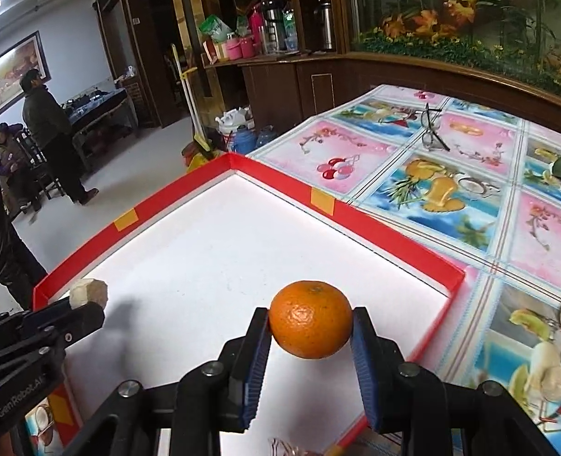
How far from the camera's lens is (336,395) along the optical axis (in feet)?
0.414

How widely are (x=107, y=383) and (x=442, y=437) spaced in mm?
195

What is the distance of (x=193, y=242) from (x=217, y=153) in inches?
72.39

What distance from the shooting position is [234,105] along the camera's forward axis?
1853 millimetres

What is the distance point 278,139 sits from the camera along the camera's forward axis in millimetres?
351

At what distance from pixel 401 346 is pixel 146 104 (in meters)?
3.732

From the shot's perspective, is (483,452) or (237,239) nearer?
(483,452)

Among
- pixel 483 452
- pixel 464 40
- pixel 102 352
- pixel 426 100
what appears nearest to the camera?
pixel 483 452

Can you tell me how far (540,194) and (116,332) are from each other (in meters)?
0.421

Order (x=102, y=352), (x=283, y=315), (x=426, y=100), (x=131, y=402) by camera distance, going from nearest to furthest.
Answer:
(x=131, y=402) → (x=283, y=315) → (x=102, y=352) → (x=426, y=100)

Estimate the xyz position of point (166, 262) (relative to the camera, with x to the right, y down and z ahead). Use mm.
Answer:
(-95, 27, 221)

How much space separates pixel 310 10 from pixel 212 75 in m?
0.856

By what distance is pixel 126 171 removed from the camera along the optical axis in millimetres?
2368

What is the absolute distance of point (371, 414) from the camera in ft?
0.199

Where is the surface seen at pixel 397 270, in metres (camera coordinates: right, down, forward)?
(0.078, 0.028, 0.178)

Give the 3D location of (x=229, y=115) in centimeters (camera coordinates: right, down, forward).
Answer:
(-33.3, -72.1, 170.5)

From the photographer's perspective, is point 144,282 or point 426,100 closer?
point 144,282

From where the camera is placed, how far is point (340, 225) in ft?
0.690

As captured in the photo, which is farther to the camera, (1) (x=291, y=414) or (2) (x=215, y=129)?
(2) (x=215, y=129)

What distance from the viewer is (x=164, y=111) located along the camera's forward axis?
3088 mm

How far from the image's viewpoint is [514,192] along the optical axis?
0.725ft

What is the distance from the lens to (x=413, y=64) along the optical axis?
0.895m

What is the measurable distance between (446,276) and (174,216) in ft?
0.784
